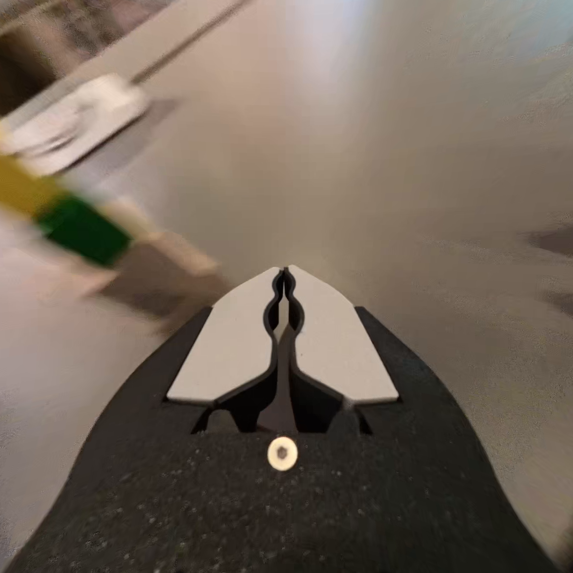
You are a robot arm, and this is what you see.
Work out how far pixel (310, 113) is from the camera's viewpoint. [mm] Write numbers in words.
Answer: Two hundred fifty-five millimetres
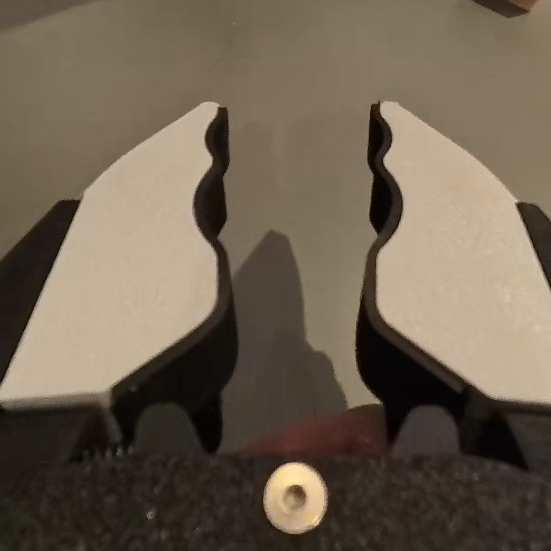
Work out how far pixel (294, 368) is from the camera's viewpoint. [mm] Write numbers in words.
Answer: One hundred seventy-five millimetres
